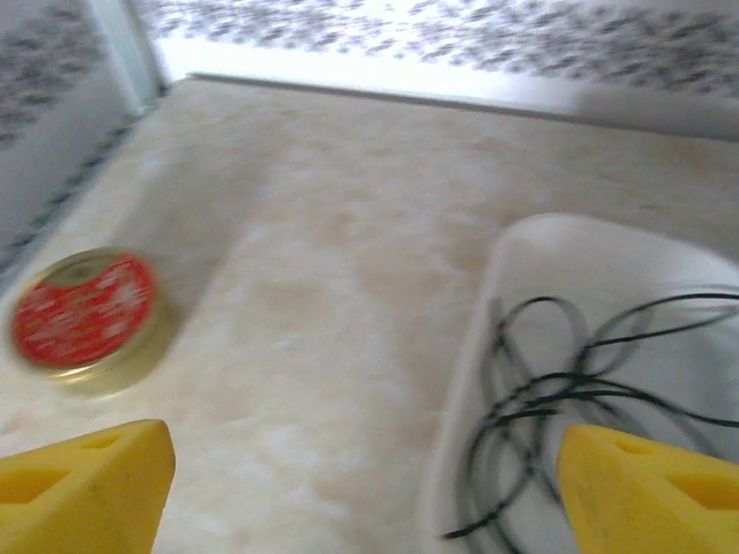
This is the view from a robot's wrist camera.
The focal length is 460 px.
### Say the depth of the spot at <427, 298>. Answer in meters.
roughly 0.342 m

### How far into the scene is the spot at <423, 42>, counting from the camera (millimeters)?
roughly 455 mm

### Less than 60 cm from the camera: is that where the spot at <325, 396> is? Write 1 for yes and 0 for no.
1

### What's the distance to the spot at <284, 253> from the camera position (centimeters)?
roughly 37.0 cm

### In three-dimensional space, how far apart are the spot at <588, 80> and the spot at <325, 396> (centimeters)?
roughly 40.1 cm

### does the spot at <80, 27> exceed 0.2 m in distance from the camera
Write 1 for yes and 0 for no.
1

